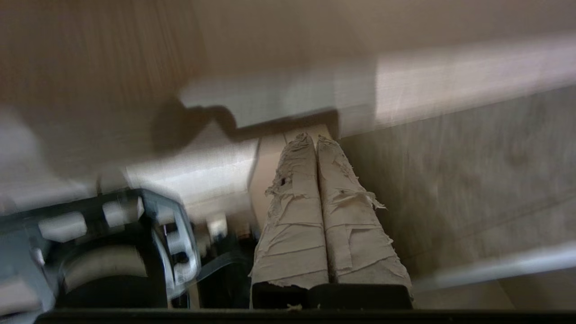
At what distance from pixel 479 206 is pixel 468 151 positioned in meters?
0.090

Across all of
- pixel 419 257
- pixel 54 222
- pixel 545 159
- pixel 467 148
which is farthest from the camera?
pixel 419 257

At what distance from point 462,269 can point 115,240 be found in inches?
21.60

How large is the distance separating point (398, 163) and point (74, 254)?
548 mm

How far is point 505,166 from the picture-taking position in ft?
1.347

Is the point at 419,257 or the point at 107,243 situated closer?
the point at 107,243

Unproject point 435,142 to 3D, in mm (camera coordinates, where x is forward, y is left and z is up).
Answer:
(508, -257, 36)

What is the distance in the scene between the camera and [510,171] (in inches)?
15.98

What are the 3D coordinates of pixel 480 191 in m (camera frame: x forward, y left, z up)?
(0.453, -0.300, -0.045)

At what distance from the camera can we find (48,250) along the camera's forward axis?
0.261 m

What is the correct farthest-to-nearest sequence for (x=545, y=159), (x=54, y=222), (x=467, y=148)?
(x=467, y=148), (x=545, y=159), (x=54, y=222)

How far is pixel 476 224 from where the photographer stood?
1.550 ft

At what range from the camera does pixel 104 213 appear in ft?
0.903

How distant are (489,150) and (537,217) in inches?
4.20

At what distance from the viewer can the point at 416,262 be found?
61.9cm

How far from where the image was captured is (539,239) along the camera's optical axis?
0.394 metres

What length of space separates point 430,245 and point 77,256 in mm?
568

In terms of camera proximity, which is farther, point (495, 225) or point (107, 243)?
point (495, 225)

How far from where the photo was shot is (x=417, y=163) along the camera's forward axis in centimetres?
55.7

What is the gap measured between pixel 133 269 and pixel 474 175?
478mm

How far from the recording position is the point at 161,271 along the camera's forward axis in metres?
0.273

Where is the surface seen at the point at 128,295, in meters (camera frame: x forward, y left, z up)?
(0.225, 0.125, -0.104)

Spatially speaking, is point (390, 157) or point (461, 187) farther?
point (390, 157)
